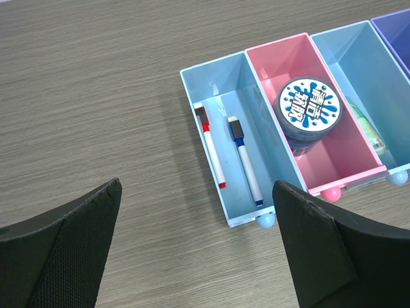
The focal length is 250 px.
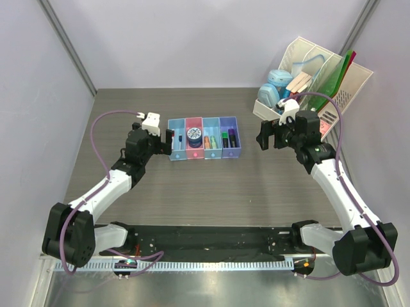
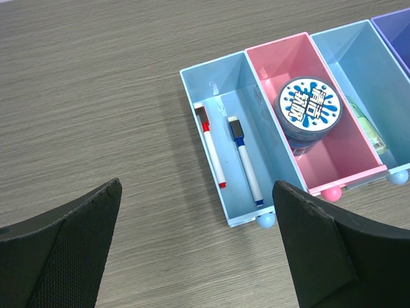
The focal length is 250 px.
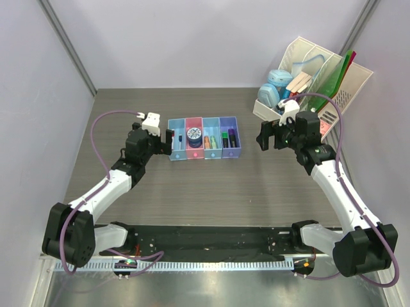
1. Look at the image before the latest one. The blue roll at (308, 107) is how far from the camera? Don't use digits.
twenty-four centimetres
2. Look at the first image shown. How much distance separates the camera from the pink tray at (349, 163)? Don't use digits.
twenty-seven centimetres
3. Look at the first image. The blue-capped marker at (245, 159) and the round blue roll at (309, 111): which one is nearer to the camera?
the round blue roll
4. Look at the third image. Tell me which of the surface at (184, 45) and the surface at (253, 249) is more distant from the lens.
the surface at (184, 45)
